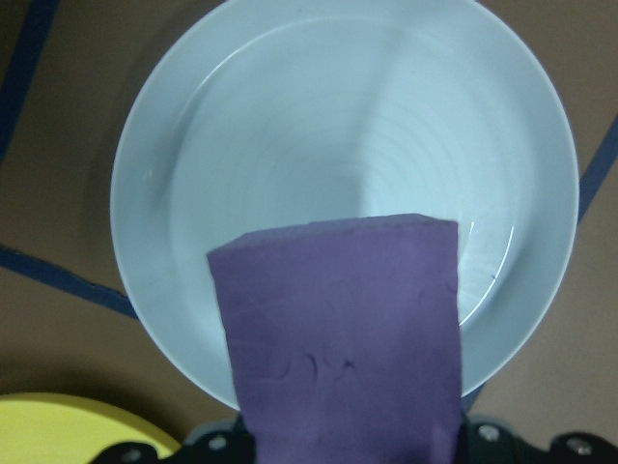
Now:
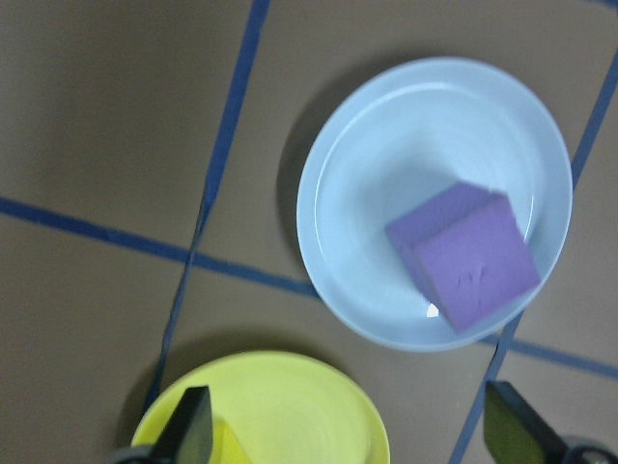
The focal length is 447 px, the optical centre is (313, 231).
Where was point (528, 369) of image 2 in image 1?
out of view
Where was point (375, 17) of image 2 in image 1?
out of view
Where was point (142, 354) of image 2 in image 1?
out of view
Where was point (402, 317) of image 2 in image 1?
hidden
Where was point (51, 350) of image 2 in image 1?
out of view
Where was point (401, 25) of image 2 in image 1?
out of view
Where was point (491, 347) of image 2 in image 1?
hidden
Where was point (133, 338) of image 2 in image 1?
out of view
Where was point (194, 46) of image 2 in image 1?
out of view
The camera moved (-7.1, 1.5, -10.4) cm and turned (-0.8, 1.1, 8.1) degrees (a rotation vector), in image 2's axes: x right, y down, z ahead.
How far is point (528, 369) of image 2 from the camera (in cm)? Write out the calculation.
Match in image 1: out of view, so can't triangulate
Depth ≈ 35.3 cm
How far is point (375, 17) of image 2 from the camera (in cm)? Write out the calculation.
Match in image 1: out of view, so can't triangulate
Depth ≈ 28.4 cm
